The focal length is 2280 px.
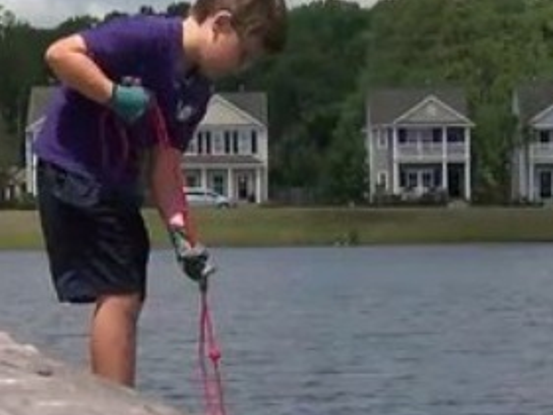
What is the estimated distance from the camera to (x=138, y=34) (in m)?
7.10

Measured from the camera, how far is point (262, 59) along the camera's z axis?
7.38m

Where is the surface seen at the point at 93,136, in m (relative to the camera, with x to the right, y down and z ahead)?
(-0.60, -0.23, 7.56)

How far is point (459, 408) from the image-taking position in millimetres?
20863

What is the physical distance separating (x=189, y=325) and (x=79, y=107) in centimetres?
2627

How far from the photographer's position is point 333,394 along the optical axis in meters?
22.2

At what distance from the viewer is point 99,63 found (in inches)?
278

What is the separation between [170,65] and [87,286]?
92cm

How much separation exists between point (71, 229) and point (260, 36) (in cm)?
106

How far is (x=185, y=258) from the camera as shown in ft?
24.4

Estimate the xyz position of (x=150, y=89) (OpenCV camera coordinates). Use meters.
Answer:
(-0.39, -0.37, 7.18)

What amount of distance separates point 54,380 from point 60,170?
2834mm

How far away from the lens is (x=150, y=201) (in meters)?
8.50

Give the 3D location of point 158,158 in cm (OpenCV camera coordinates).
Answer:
(-38, -16, 744)

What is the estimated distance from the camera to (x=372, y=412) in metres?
20.5

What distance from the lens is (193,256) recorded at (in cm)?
739
